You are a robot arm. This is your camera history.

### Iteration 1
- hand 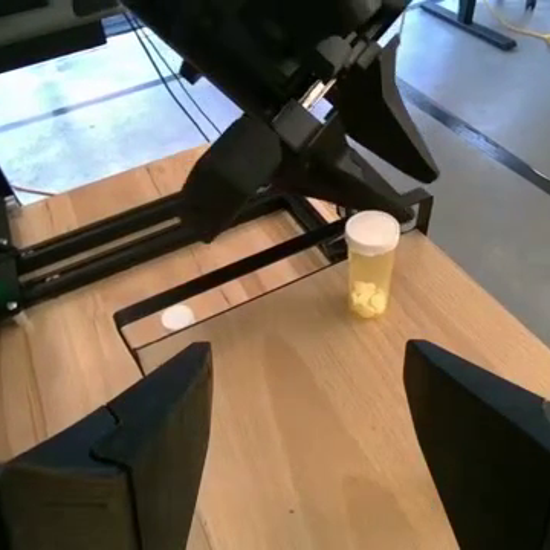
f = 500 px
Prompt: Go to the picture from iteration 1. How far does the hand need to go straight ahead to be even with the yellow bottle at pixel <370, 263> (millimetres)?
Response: Roughly 136 millimeters.


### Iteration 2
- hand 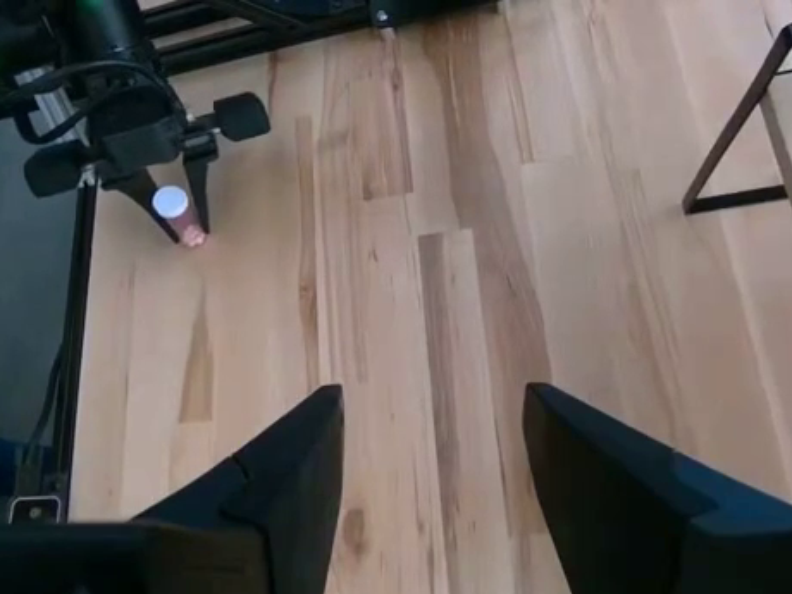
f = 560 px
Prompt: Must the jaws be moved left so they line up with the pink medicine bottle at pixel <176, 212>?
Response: Yes.

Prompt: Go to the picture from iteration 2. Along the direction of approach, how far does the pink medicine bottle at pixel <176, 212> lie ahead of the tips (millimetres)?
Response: Roughly 343 millimeters.

